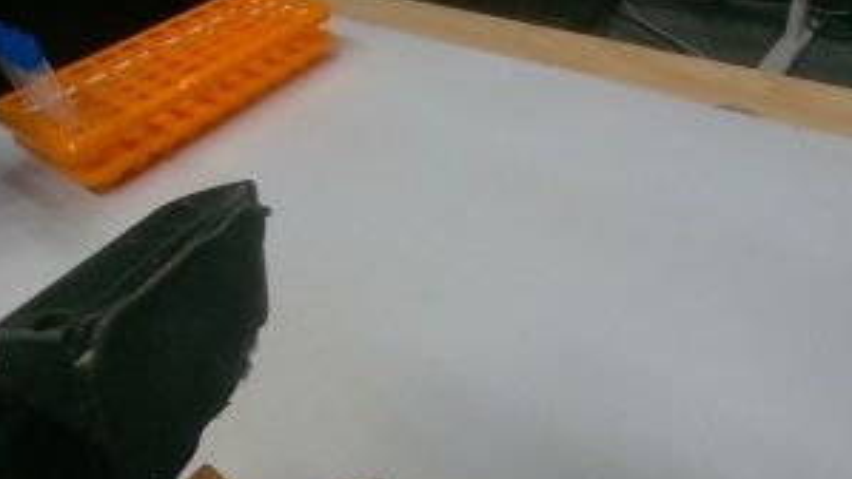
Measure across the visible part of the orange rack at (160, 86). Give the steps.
True span ≈ 24.0 cm
Edges: (33, 152), (328, 16)
Apparent span = sqrt((328 - 33)^2 + (152 - 16)^2) = 325 px
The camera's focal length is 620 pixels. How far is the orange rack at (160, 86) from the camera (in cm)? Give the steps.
Distance from the camera = focal length * true span / apparent span = 620 * 24.0 / 325 = 45.8 cm
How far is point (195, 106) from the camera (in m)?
0.48
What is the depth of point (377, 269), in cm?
35.3
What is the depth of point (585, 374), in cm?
28.8
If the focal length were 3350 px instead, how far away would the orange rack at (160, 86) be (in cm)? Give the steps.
Distance from the camera = focal length * true span / apparent span = 3350 * 24.0 / 325 = 247.4 cm
